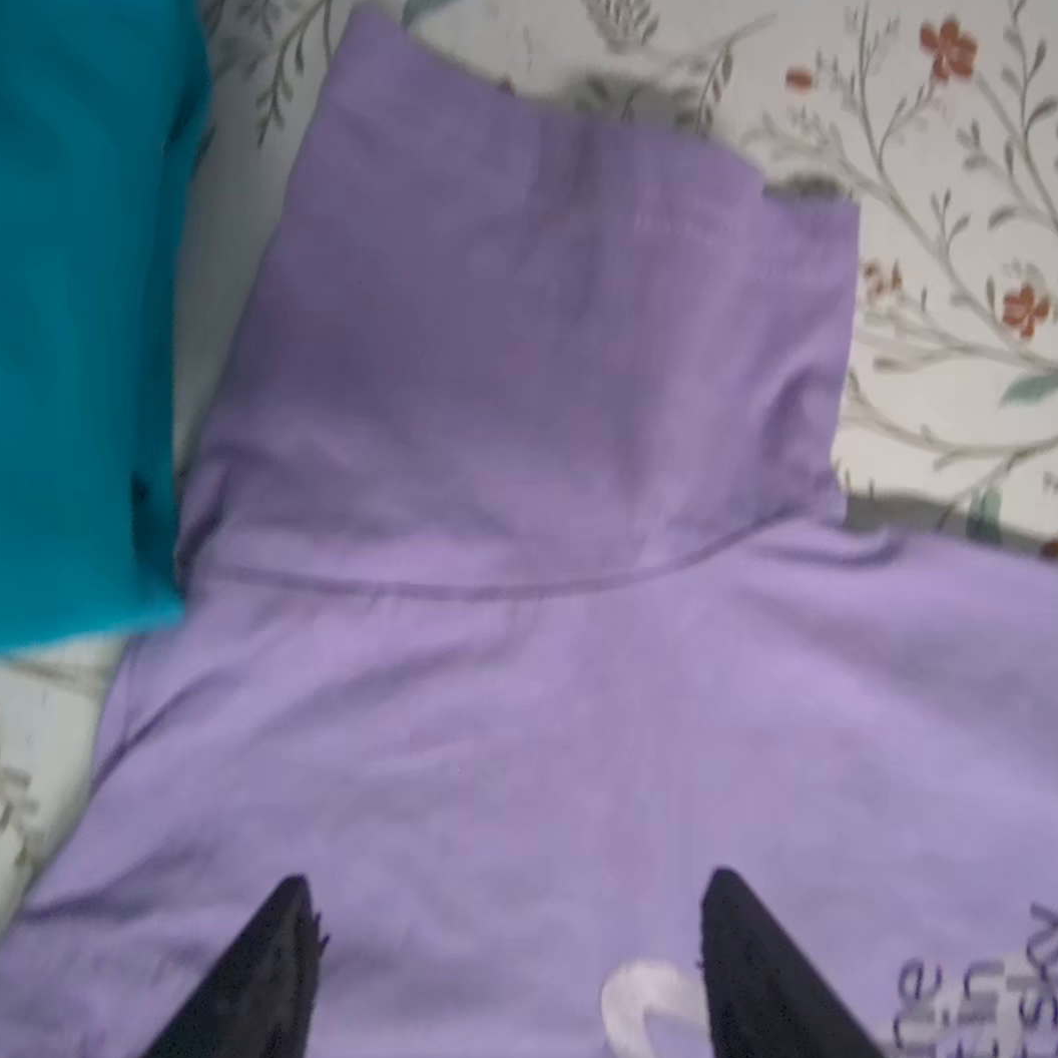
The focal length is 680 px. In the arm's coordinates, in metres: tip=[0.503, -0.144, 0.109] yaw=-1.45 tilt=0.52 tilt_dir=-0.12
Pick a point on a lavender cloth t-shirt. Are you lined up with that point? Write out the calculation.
Lavender cloth t-shirt: at (549, 666)
Going straight down, the gripper lands at: (456, 741)
Offset right in the image ~ 0.025 m
Offset up in the image ~ 0.018 m
Image right, in the arm's axes = (cos(yaw), sin(yaw)) = (cos(-1.45), sin(-1.45)) = (0.121, -0.993)
Image up, in the arm's axes = (-sin(yaw), cos(yaw)) = (0.993, 0.121)
Move = offset right * image right + offset up * image up = 0.025 * (0.121, -0.993) + 0.018 * (0.993, 0.121) = (0.021, -0.023) m
New position = tip + move = (0.503, -0.144) + (0.021, -0.023) = (0.524, -0.167) m
Length of the move = sqrt(0.021**2 + (-0.023)**2) = 0.031 m
Lined up (within 0.02 m)? 0.031 >= 0.02, so no
